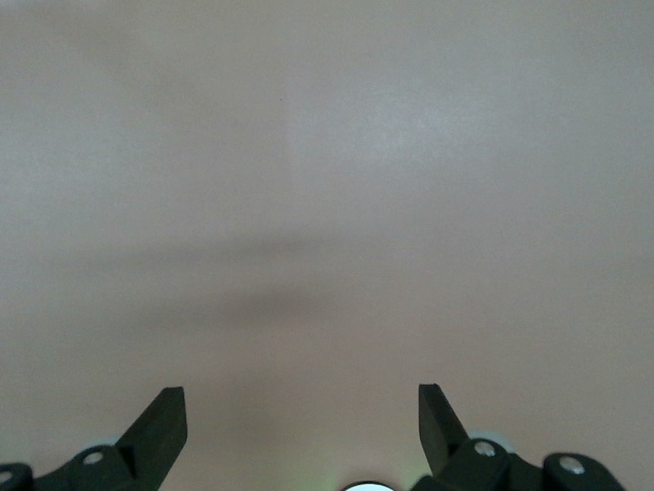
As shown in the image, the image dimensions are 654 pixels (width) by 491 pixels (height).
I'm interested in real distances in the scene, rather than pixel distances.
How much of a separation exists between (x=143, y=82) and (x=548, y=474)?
2.231 ft

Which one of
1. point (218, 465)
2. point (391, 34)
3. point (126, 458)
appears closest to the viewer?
point (126, 458)

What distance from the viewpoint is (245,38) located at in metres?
0.58

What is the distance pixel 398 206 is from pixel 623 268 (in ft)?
1.22

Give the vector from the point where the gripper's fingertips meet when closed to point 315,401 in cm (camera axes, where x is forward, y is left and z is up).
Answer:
(52.0, 1.4, -20.7)

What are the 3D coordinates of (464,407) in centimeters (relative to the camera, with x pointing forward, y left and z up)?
(67.2, -23.1, -27.4)

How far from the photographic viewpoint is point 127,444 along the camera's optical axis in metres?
0.11

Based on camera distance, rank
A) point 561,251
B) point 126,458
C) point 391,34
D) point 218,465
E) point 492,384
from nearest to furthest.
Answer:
point 126,458, point 391,34, point 561,251, point 492,384, point 218,465

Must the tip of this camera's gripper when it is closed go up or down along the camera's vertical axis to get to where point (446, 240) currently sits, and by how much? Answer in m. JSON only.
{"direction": "up", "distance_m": 0.070}

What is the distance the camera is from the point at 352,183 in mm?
613

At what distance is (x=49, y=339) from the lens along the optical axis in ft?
2.24

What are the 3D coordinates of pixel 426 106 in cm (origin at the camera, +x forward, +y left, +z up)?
(58.8, -14.5, 20.9)

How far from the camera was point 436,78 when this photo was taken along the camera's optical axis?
0.58 meters

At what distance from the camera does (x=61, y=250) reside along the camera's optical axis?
0.65 m

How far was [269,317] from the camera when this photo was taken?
0.66 meters

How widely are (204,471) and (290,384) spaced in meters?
0.24

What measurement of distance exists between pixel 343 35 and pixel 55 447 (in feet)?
2.85

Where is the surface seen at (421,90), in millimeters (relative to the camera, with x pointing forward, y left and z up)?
(585, -137, 232)

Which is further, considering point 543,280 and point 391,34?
point 543,280

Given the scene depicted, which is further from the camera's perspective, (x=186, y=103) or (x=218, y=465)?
(x=218, y=465)

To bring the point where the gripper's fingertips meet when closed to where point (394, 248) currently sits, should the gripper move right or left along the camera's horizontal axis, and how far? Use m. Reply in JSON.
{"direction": "right", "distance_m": 0.115}

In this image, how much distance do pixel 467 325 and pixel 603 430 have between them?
30.5 centimetres

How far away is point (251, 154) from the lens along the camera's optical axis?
61.2 centimetres

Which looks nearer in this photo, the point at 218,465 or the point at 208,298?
the point at 208,298

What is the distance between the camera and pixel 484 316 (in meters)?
0.64

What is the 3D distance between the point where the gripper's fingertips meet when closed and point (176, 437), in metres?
0.05

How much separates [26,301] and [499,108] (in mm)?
834
